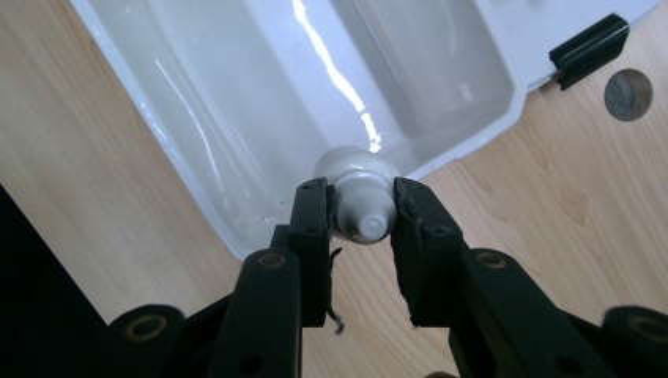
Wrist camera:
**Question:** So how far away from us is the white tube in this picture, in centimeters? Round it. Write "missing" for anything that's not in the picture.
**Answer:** roughly 10 centimetres

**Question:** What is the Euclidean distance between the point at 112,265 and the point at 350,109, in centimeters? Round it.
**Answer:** roughly 24 centimetres

